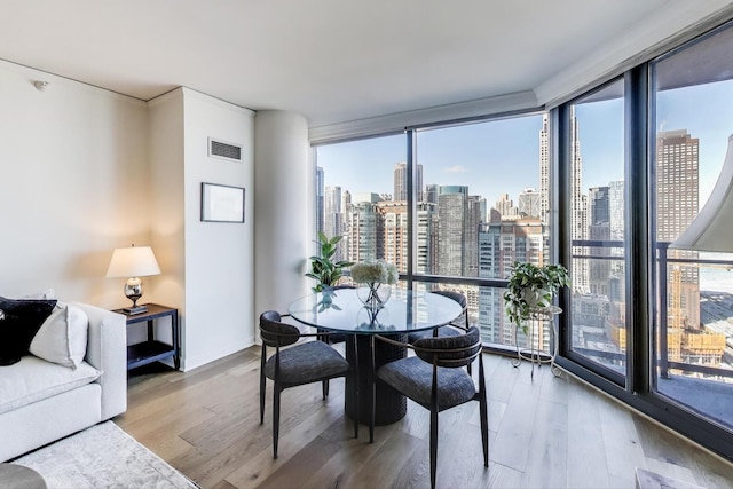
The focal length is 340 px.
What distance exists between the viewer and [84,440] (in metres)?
2.07

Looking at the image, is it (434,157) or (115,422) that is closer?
(115,422)

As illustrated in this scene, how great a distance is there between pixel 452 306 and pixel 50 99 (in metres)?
3.74

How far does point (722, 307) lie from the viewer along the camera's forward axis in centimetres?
199

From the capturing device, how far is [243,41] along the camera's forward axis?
7.80 feet

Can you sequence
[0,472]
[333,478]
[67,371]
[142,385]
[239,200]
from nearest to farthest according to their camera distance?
[0,472] → [333,478] → [67,371] → [142,385] → [239,200]

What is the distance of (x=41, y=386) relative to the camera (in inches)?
77.7

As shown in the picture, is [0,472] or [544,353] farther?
[544,353]

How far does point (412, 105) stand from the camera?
3629 millimetres

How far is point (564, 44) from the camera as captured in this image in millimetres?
2439

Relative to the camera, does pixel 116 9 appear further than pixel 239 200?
No

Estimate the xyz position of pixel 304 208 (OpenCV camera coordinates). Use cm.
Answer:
(-76, -43, 409)

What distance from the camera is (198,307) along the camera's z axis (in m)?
3.28

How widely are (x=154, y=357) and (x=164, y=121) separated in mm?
2240

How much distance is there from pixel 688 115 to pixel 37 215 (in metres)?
4.84

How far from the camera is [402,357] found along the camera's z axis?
7.70 feet

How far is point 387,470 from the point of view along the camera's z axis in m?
1.83

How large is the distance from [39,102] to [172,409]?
8.95ft

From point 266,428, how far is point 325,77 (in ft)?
9.24

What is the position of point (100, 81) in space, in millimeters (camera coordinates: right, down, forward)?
(-2369, -1447, 2980)

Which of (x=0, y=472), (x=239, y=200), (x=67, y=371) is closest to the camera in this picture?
(x=0, y=472)

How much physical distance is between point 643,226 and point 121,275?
4082mm

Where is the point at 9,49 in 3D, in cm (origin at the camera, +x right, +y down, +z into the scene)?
(-260, -142, 244)
